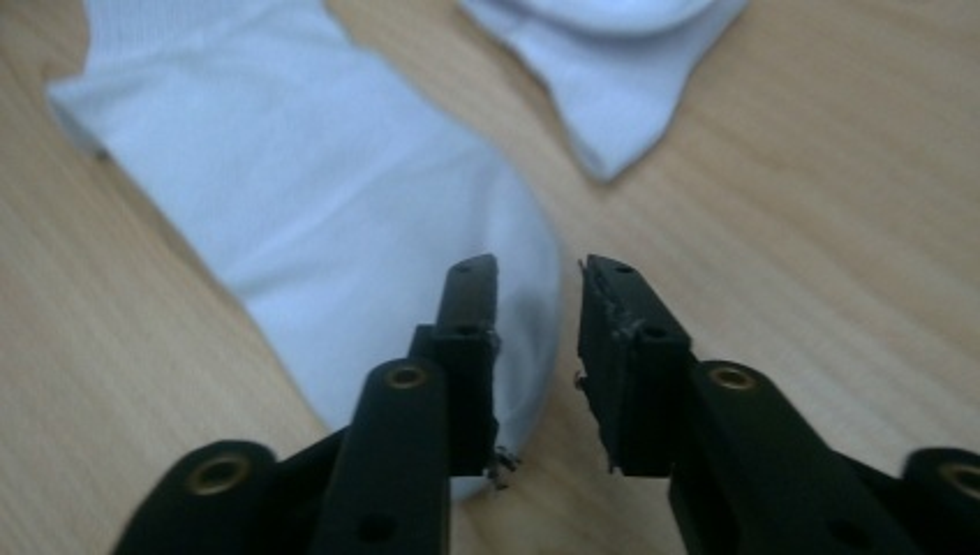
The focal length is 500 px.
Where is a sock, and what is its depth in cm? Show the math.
Location: (329, 190)
Endpoints: (229, 290), (433, 108)
Size in pixels = sqrt((433 - 229)**2 + (290 - 108)**2) = 273 px
Actual size ~ 8.0 cm
Distance from the camera = focal length * actual size / size in pixels = 500 * 8.0 / 273 = 14.7 cm
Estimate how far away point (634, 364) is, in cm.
7.4
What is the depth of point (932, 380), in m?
0.131
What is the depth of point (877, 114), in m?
0.159
